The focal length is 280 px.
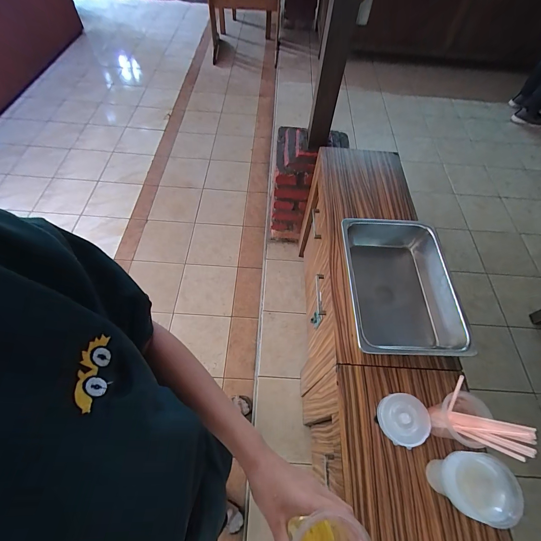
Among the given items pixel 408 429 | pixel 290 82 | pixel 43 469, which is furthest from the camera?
pixel 290 82

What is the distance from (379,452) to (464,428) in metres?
0.165

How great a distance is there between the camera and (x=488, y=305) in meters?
1.365

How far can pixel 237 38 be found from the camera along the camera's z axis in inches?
79.10

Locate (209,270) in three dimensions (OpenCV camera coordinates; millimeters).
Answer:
(-327, 1, 1519)

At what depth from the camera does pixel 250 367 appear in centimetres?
129.6

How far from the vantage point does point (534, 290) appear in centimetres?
143.4

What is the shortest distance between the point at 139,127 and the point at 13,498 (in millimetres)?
2196

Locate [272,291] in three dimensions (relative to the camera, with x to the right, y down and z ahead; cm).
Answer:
(0.8, 10.6, 138.5)

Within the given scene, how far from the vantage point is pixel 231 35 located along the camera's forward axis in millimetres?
1968

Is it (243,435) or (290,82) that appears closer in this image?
(243,435)

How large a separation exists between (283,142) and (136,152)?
43.92 inches

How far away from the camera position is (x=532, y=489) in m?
1.019

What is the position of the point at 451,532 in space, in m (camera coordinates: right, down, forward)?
(0.321, 0.466, 0.500)

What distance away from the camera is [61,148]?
1.753m

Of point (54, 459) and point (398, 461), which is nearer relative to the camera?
point (54, 459)

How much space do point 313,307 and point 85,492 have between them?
1023mm

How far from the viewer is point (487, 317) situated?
4.371 feet

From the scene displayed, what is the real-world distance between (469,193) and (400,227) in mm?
1392

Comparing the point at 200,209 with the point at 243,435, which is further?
the point at 200,209

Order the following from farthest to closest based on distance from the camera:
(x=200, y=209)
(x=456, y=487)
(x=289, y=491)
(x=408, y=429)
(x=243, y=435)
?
(x=200, y=209) > (x=408, y=429) > (x=456, y=487) > (x=243, y=435) > (x=289, y=491)

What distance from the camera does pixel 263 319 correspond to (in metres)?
1.301

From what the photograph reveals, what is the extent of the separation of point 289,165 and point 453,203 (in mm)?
1114
